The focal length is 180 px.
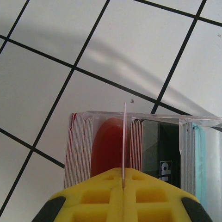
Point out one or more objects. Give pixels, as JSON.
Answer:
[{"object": "thin credit card", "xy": [124, 138]}, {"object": "clear plastic box", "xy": [202, 125]}]

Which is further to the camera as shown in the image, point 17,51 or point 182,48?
point 17,51

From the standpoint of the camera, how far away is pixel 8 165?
203 millimetres

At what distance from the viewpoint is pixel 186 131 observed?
0.120 m

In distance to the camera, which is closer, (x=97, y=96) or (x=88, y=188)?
(x=88, y=188)

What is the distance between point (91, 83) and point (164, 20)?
0.104 m

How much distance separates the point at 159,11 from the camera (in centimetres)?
19.7

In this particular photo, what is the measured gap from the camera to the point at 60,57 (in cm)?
21.2

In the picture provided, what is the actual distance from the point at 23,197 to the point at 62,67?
0.145m

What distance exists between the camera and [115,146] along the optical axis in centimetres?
11.6

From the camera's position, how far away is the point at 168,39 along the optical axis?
189mm

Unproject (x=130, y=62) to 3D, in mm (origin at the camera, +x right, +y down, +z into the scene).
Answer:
(21, -51, 194)

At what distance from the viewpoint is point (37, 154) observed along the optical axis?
0.198m

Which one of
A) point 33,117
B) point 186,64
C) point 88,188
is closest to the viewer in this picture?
point 88,188

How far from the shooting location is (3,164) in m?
0.204

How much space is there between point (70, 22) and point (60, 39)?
0.024 m

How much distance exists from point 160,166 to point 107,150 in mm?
37

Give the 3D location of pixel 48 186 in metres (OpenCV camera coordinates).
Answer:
(-0.064, 0.078, 0.190)
